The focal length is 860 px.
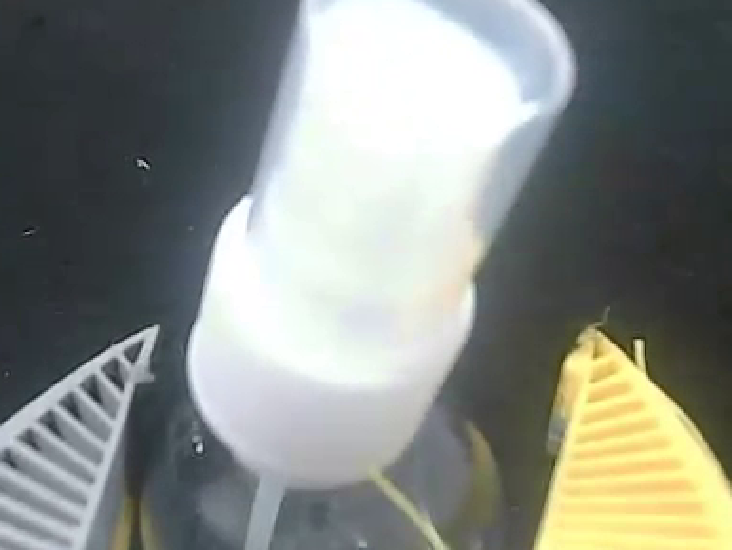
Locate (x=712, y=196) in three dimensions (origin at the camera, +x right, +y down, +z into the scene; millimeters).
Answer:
(105, -24, 272)

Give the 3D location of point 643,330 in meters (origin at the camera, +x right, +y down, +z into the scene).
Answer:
(0.072, 0.014, 0.234)

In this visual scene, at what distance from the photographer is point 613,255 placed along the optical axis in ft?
0.843

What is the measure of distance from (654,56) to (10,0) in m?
0.318

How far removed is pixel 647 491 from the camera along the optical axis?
0.337ft

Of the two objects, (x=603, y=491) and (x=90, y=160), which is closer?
(x=603, y=491)

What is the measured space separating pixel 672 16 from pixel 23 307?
0.277 metres

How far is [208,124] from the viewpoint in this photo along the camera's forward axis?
0.325 m

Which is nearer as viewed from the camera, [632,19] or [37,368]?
[37,368]

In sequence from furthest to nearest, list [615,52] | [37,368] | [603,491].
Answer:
[615,52] > [37,368] > [603,491]

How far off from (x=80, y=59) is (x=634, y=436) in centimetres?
33.1

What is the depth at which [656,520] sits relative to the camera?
9.8cm

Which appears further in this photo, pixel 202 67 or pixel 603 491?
pixel 202 67

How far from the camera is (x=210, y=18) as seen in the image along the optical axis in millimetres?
394

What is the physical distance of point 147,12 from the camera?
40.7 cm

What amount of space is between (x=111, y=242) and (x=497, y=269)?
124 mm

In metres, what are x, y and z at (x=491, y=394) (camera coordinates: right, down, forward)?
(0.031, 0.030, 0.222)

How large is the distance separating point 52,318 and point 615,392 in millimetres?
184

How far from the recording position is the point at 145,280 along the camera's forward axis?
262mm

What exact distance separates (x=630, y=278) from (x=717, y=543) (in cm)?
16.1

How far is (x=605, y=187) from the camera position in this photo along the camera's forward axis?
0.281 meters

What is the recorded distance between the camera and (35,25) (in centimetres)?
40.8

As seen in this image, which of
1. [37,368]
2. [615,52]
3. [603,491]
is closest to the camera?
[603,491]
